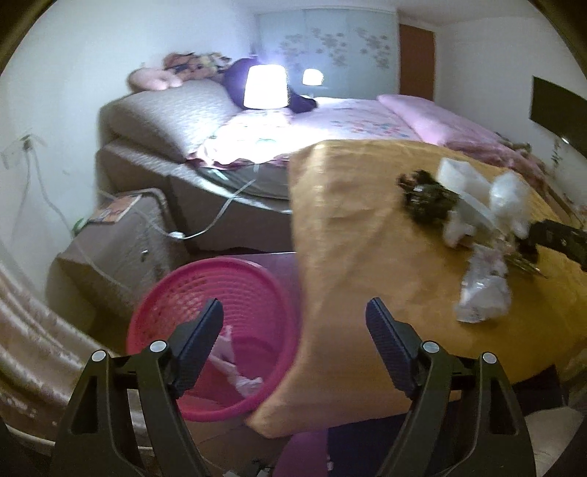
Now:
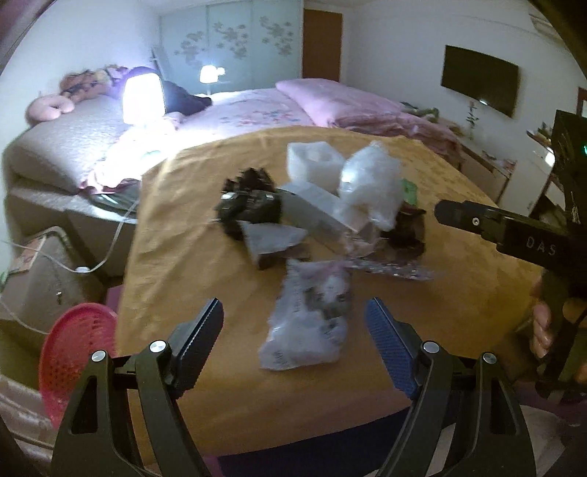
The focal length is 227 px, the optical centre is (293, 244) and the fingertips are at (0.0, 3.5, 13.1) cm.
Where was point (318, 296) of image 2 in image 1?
[493, 272]
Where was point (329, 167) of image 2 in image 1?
[479, 183]
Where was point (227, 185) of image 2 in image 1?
[400, 180]
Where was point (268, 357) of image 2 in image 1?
[468, 311]
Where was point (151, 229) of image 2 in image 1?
[335, 200]
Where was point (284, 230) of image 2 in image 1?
[462, 224]
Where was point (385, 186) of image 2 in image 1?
[523, 206]
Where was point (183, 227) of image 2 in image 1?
[368, 205]
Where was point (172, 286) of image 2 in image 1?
[375, 250]
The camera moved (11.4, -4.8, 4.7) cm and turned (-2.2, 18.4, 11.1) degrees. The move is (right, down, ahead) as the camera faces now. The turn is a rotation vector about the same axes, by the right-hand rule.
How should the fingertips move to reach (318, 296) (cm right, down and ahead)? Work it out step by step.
Same point in image 1: (493, 272)
Lens distortion: too large to triangulate
Depth ≈ 14.8 cm
Right of the camera = (x − centre x) × depth ÷ focal length = (318 − 293) × 14.8 ÷ 227 = 1.6 cm
Down from the camera = (y − centre y) × depth ÷ focal length = (296 − 244) × 14.8 ÷ 227 = 3.4 cm
From the fingertips = (right, down, depth) − fingertips = (1.6, 3.4, 14.8) − (0.0, 3.5, 13.1) = (1.6, -0.1, 1.7) cm
Between the fingers? no
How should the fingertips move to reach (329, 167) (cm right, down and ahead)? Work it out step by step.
Same point in image 1: (479, 183)
Lens distortion: too large to triangulate
Depth ≈ 25.3 cm
Right of the camera ≈ 4.2 cm
Down from the camera ≈ -9.0 cm
From the fingertips = (right, down, depth) − fingertips = (4.2, -9.0, 25.3) − (0.0, 3.5, 13.1) = (4.2, -12.5, 12.2) cm
Between the fingers? no
